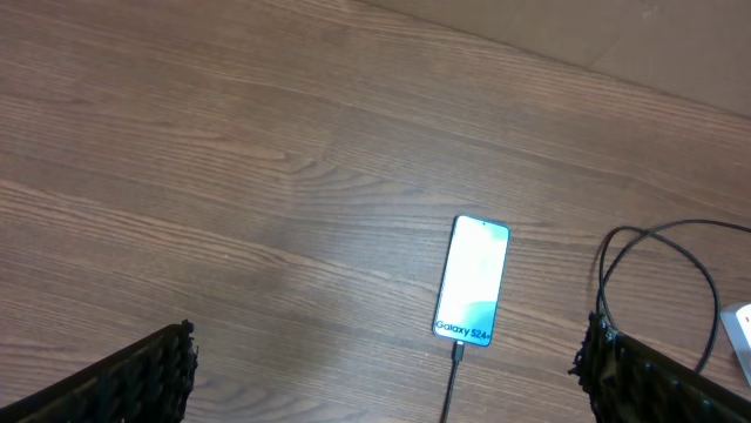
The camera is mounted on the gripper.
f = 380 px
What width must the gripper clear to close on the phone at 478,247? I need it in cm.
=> 7.7
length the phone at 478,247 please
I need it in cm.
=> 15.6
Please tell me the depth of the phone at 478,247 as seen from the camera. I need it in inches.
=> 19.6
